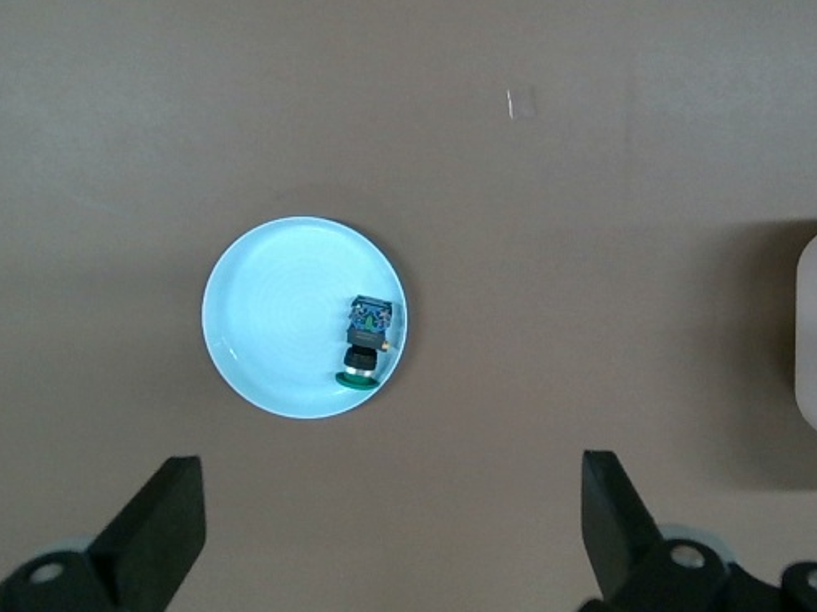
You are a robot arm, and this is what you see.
jaw tips to the blue plate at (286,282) forward along the approach axis: 16.6 in
L/R of the blue plate w.r.t. gripper: left
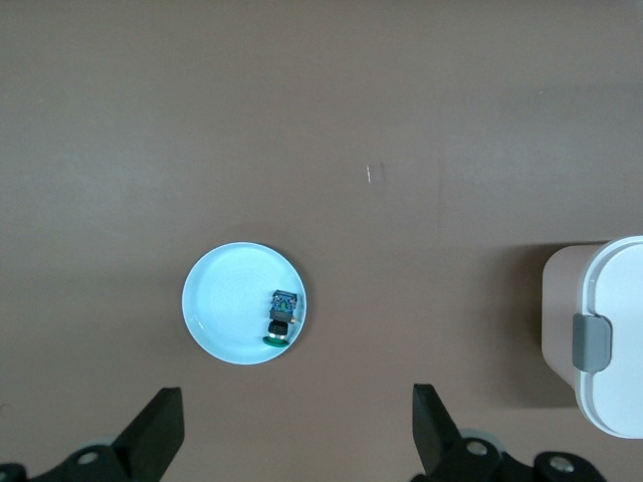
jaw tips to the blue plate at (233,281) forward along the approach axis: 16.6 in
L/R of the blue plate w.r.t. gripper: left
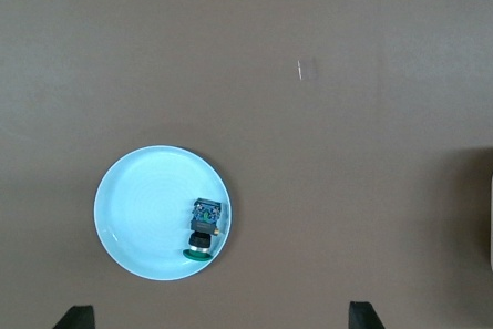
jaw tips to the blue plate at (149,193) forward along the approach axis: 16.6 in
L/R of the blue plate w.r.t. gripper: left
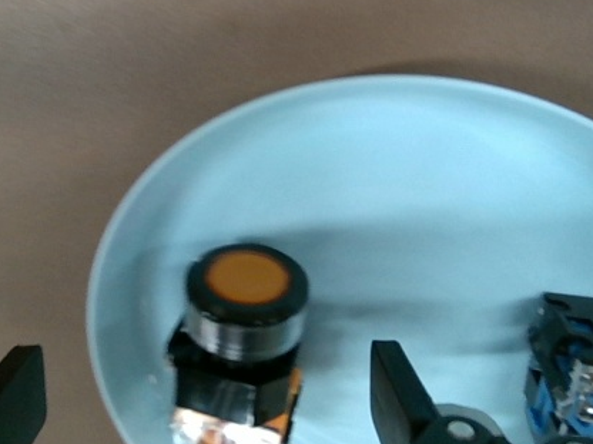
L/R of the light blue plate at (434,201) w.r.t. gripper: right
